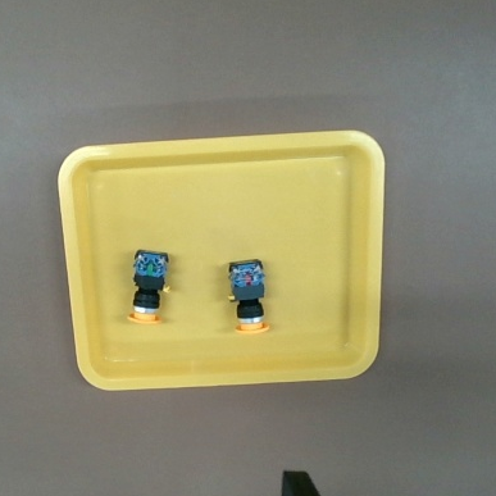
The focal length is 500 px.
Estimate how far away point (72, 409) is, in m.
0.599
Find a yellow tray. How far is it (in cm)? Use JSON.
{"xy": [292, 200], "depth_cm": 53.7}
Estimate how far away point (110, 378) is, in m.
0.560
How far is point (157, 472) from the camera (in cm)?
61.4
